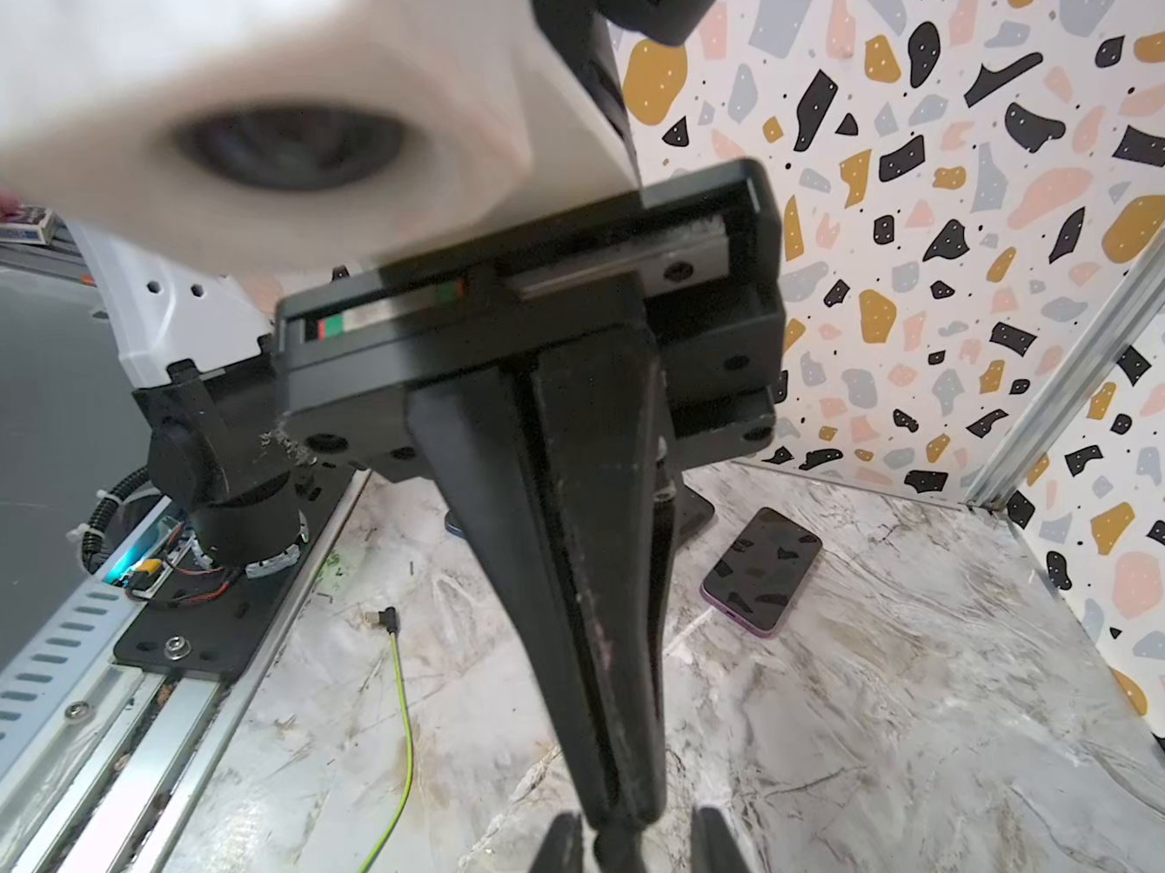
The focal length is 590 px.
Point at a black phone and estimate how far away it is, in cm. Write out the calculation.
Position in the image: (758, 574)
Edges: (728, 550), (796, 591)
Span in pixels = sqrt((796 - 728)**2 + (591 - 550)**2) = 79 px
Physical span ~ 6.9 cm
Depth = focal length * physical span / span in pixels = 590 * 6.9 / 79 = 51.5 cm
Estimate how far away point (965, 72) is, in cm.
52.0
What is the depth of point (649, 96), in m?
0.54
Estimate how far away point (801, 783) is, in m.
0.40
